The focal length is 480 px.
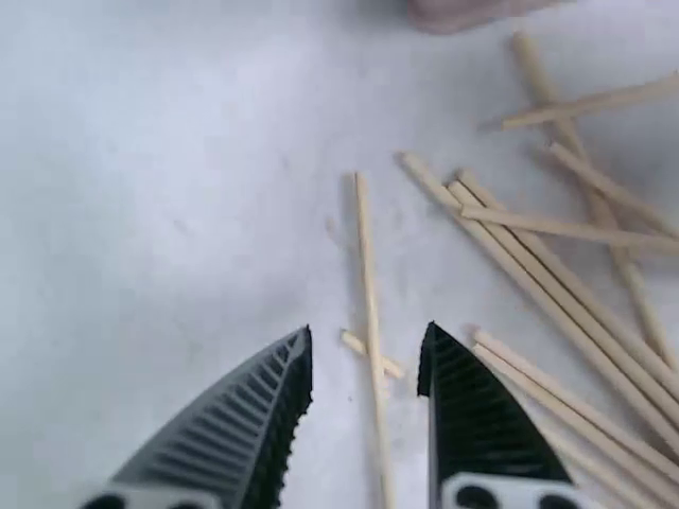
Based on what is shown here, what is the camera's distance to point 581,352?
0.19m

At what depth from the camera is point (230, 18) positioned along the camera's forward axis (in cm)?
19.9

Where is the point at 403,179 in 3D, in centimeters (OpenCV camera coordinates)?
(2.5, -3.0, 19.2)

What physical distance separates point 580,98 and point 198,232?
16.1cm

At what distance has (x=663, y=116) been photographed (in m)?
0.18

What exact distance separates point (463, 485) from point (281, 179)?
147 mm

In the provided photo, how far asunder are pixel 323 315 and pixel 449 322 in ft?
0.17

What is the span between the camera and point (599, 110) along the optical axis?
17.9 centimetres

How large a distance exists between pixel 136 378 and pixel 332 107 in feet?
0.48

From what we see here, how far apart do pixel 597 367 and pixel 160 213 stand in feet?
0.62

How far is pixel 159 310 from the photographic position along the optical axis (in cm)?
21.3

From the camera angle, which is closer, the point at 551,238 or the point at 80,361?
the point at 551,238

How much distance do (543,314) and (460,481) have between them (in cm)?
12.6

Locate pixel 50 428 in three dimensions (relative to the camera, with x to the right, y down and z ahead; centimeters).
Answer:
(-13.6, 8.3, 22.6)

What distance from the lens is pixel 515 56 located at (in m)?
0.18

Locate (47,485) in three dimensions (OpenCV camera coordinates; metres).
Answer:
(-0.140, 0.111, 0.229)

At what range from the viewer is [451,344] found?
0.394 ft

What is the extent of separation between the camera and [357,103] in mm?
193

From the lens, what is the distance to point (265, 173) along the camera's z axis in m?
0.20
